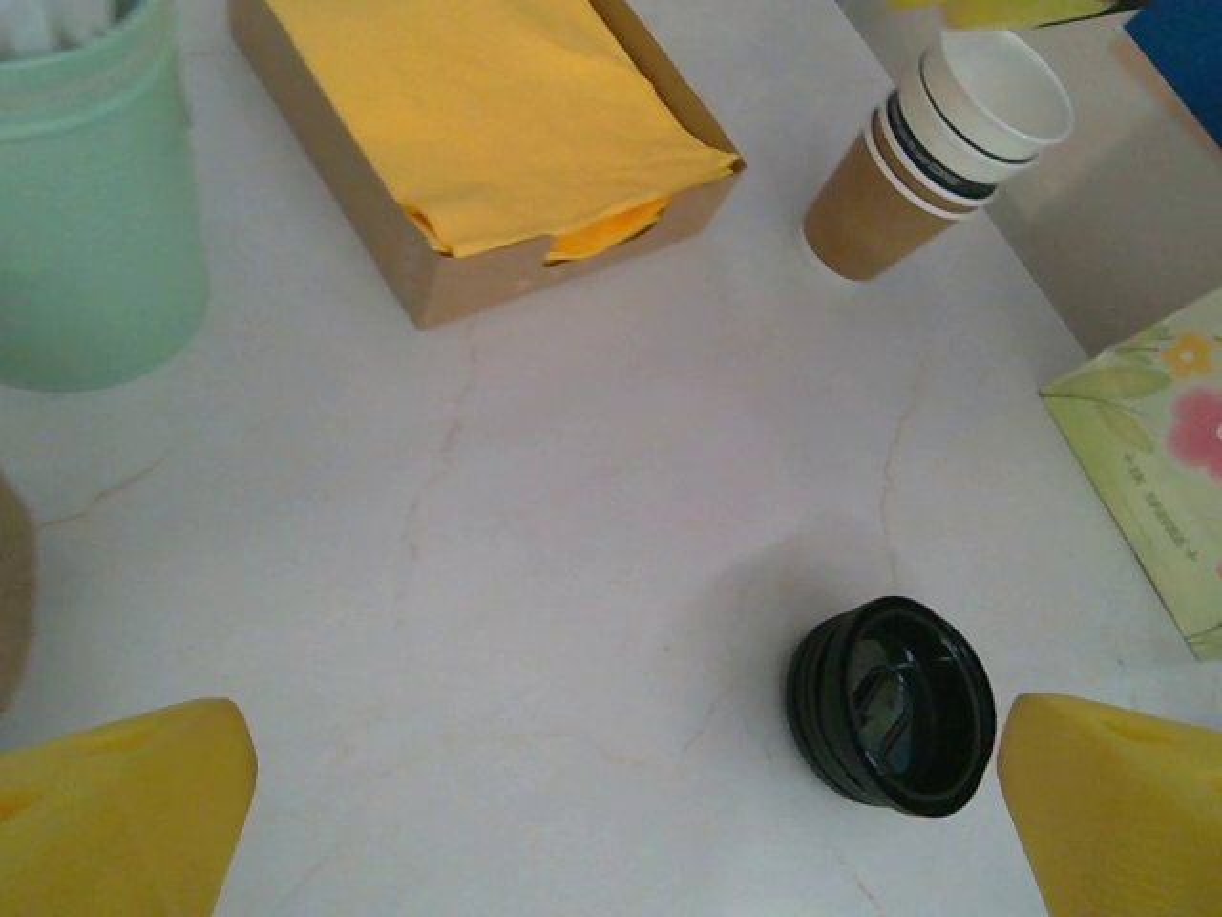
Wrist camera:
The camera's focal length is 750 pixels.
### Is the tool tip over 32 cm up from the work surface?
no

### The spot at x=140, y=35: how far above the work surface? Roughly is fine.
about 15 cm

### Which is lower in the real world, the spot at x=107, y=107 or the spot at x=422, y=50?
the spot at x=422, y=50

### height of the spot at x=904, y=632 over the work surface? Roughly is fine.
about 5 cm

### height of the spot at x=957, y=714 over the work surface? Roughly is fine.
about 5 cm

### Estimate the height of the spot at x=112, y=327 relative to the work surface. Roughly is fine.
about 4 cm

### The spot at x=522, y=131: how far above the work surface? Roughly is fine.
about 4 cm

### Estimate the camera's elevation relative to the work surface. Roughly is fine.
about 32 cm

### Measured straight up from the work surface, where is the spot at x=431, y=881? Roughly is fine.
about 0 cm

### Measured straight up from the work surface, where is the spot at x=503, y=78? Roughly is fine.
about 4 cm

